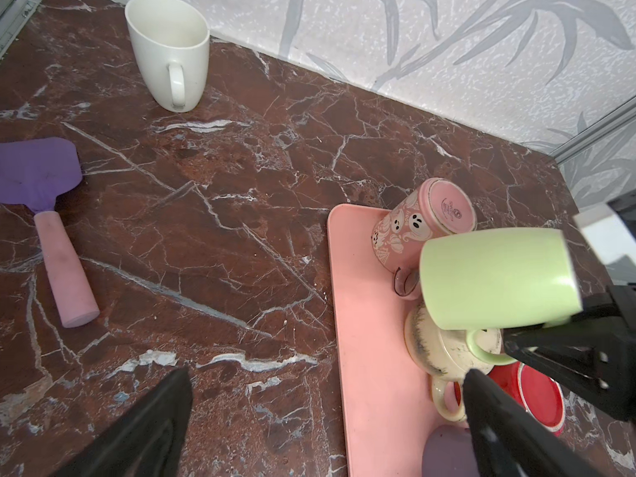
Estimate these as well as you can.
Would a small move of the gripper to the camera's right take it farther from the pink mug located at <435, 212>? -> no
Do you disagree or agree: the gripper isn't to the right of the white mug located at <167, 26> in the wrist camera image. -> disagree
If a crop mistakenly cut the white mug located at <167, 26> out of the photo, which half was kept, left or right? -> right
